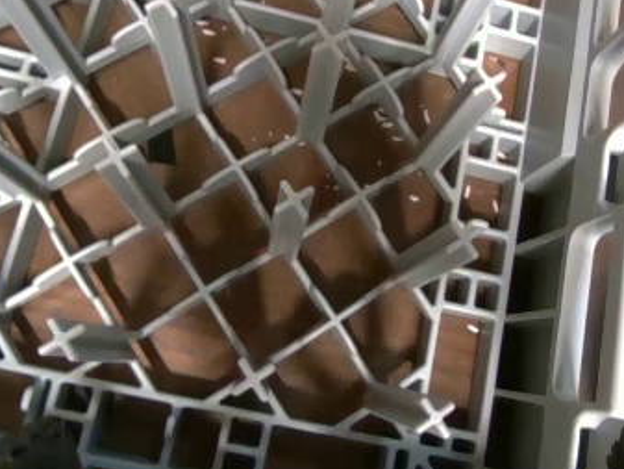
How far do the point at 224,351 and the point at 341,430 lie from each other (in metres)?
0.058

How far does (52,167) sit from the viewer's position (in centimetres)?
25.8

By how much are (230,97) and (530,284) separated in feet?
0.518

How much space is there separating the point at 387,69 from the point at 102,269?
0.158 meters

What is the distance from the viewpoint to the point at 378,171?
0.905 feet

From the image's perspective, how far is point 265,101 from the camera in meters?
0.278

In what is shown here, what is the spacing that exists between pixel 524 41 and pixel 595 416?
18.3 cm

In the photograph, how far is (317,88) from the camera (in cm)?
24.3

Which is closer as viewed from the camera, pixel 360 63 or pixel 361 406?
pixel 361 406

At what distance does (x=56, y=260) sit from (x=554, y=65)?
231 mm

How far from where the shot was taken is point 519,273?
26.2 cm

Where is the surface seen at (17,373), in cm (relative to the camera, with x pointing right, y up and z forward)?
(-11.8, -5.6, 24.7)

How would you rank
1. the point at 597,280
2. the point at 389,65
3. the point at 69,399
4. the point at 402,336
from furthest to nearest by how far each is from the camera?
the point at 389,65 → the point at 402,336 → the point at 69,399 → the point at 597,280

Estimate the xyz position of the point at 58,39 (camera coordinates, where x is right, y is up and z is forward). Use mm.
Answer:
(-97, 75, 236)

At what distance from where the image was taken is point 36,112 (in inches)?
10.51

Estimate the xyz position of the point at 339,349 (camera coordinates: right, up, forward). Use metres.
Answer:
(0.012, -0.049, 0.258)

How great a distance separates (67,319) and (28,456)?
0.575ft

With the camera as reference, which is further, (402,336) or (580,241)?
(402,336)

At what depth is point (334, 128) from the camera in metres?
0.278

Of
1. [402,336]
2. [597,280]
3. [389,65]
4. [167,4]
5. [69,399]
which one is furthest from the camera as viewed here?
[389,65]

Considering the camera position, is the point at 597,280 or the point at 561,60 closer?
the point at 597,280

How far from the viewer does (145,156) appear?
268 mm

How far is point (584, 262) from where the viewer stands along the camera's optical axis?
0.211 meters
